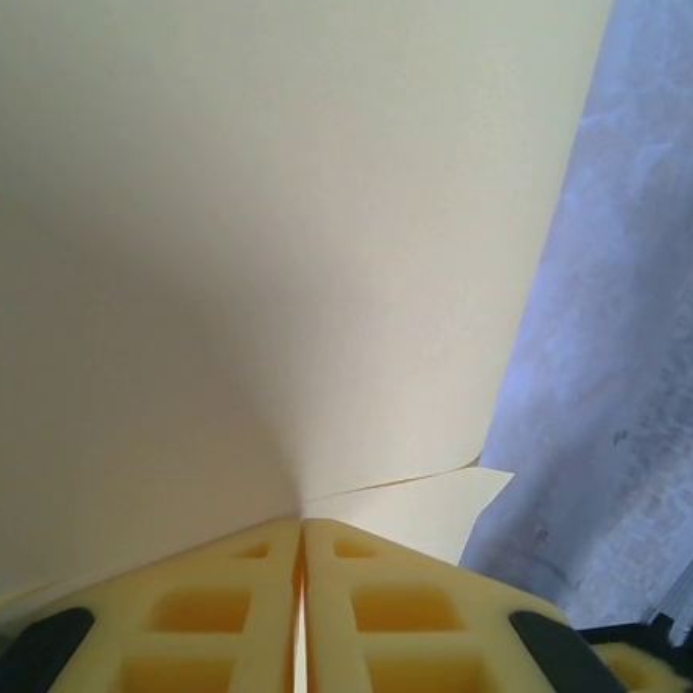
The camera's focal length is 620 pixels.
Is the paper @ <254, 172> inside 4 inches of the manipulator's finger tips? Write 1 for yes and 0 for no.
1

